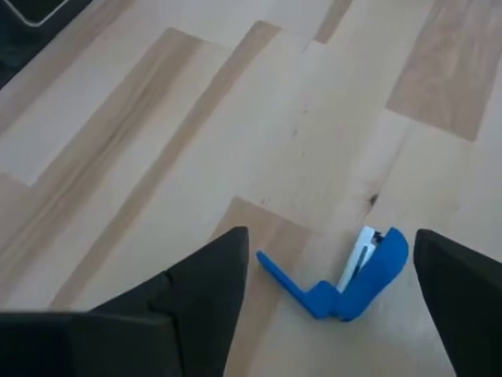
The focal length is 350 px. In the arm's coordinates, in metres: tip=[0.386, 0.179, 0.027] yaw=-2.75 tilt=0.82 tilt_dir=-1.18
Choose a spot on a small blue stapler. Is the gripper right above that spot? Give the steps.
Small blue stapler: at (344, 281)
Going straight down, the gripper lands at: (325, 267)
Offset right in the image ≈ 0.007 m
Offset up in the image ≈ -0.006 m
Image right, in the arm's axes = (cos(yaw), sin(yaw)) = (cos(-2.75), sin(-2.75)) = (-0.924, -0.382)
Image up, in the arm's axes = (-sin(yaw), cos(yaw)) = (0.382, -0.924)
Move = offset right * image right + offset up * image up = 0.007 * (-0.924, -0.382) + (-0.006) * (0.382, -0.924) = (-0.009, 0.003) m
Goal = tip + move = (0.386, 0.179) + (-0.009, 0.003) = (0.377, 0.182) m
Length of the move = sqrt((-0.009)^2 + 0.003^2) = 0.009 m
Lined up (within 0.02 m)? 0.009 < 0.02, so yes
